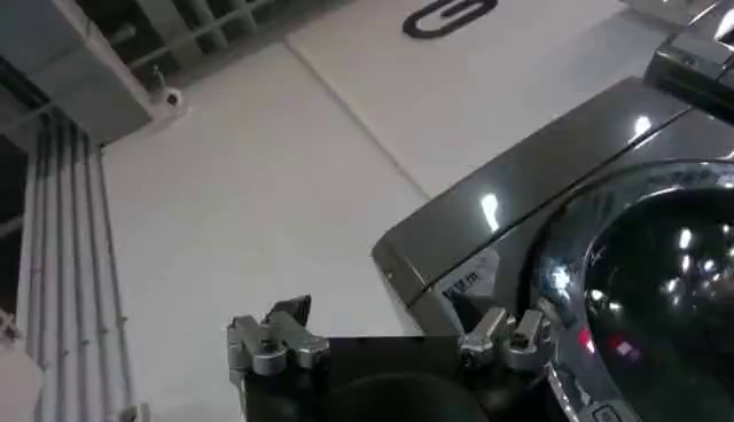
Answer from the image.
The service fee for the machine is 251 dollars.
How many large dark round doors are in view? Just one.
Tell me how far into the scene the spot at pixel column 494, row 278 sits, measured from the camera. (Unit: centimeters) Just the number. 59
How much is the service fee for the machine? 251 dollars.
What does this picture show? A tilted view past a black and metal gripper shows a shiny dark grey machine with a round glass door, in front of a pale wall with pipes on the left.
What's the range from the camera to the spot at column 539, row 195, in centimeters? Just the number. 65
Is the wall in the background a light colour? Yes, the wall is white or pale grey.
